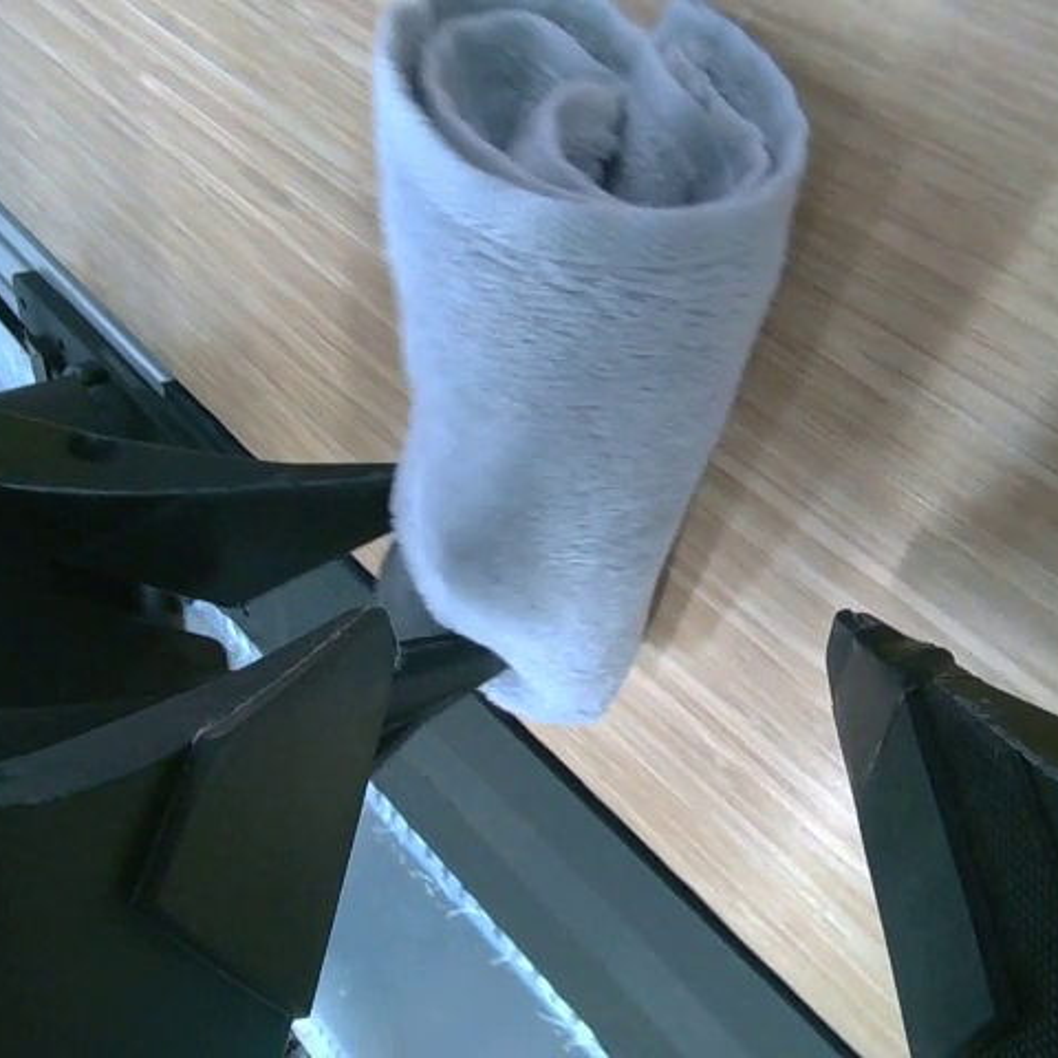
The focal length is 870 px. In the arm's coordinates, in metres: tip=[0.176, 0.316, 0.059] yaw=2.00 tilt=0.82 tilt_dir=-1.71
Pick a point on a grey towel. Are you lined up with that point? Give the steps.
Grey towel: at (671, 170)
Spot straight below the gripper: (760, 539)
Error right in the picture ≈ -0.006 m
Error up in the picture ≈ 0.073 m
Picture right, in the arm's axes = (cos(yaw), sin(yaw)) = (cos(2.00), sin(2.00)) = (-0.416, 0.909)
Picture up, in the arm's axes = (-sin(yaw), cos(yaw)) = (-0.909, -0.416)
Move = error right × picture right + error up × picture up = -0.006 × (-0.416, 0.909) + 0.073 × (-0.909, -0.416) = (-0.064, -0.036) m
Target = tip + move = (0.176, 0.316) + (-0.064, -0.036) = (0.112, 0.280) m
Length of the move = √((-0.064)² + (-0.036)²) = 0.073 m
Lined up (within 0.02 m)? 0.073 ≥ 0.02, so no
